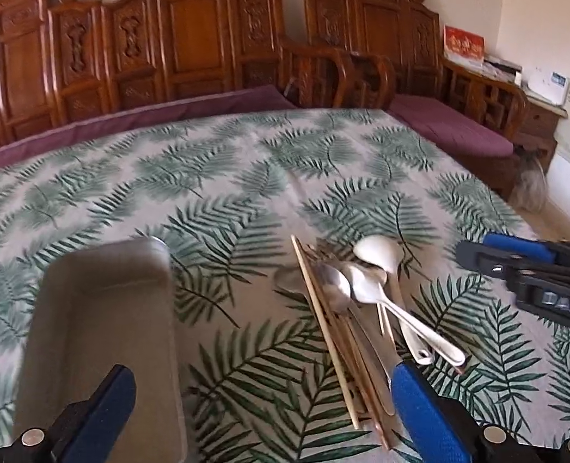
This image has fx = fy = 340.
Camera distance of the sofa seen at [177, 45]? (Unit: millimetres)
1097mm
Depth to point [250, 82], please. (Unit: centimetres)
124.4cm
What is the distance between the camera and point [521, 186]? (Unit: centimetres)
140.4cm
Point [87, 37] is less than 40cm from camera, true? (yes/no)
No
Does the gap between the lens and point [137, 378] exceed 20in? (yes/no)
No
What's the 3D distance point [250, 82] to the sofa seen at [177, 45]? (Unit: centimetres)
32.8cm
